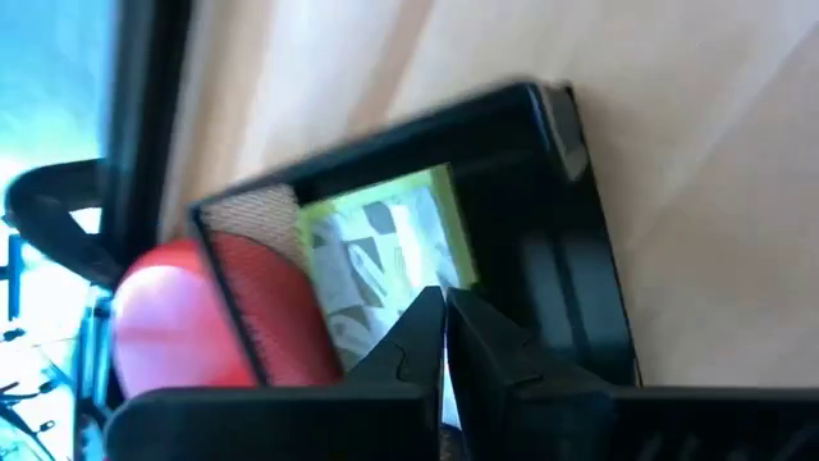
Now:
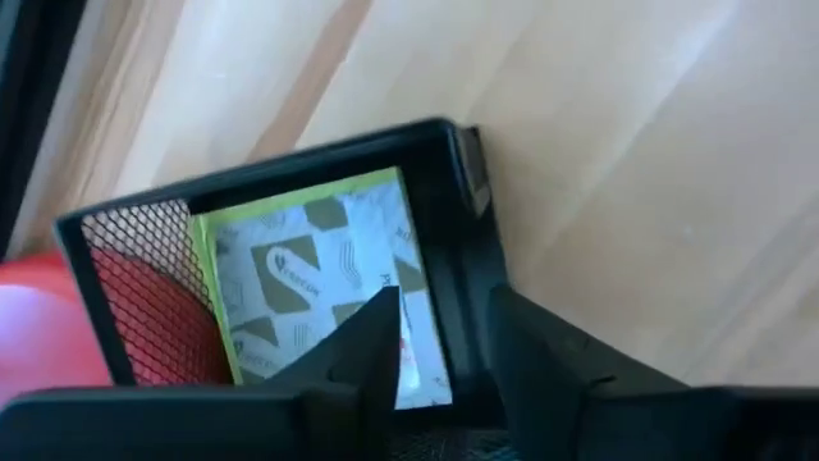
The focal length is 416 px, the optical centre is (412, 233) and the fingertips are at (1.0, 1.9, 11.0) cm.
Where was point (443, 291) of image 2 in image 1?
[539, 262]
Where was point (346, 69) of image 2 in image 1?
[427, 44]
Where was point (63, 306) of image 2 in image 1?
[204, 285]
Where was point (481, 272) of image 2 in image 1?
[582, 241]
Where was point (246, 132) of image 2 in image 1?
[334, 114]
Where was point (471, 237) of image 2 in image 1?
[567, 206]
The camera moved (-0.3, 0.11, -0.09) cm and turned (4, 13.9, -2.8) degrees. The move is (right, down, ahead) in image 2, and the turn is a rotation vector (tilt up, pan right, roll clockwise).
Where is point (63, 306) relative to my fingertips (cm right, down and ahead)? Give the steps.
In image 1: (204, 285)
Lens distortion: small, but the parallax is too slight for a reliable depth
Depth ~ 14.8 cm
Right of the camera ~ -12.6 cm
Down from the camera ~ 2.6 cm
Offset = (right, down, depth) - fingertips = (-12.6, 2.6, 14.8) - (1.0, 1.9, 11.0) = (-13.6, 0.7, 3.8) cm
Would the fingertips close on that exact spot? no
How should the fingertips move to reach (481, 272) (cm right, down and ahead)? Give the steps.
In image 1: (582, 241)
Lens distortion: small, but the parallax is too slight for a reliable depth
Depth ~ 13.3 cm
Right of the camera = (x - centre x) * depth / focal length = (481 - 412) * 13.3 / 416 = 2.2 cm
Down from the camera = (y - centre y) * depth / focal length = (272 - 233) * 13.3 / 416 = 1.2 cm
Offset = (right, down, depth) - fingertips = (2.2, 1.2, 13.3) - (1.0, 1.9, 11.0) = (1.2, -0.7, 2.3) cm
Would the fingertips close on that exact spot? no
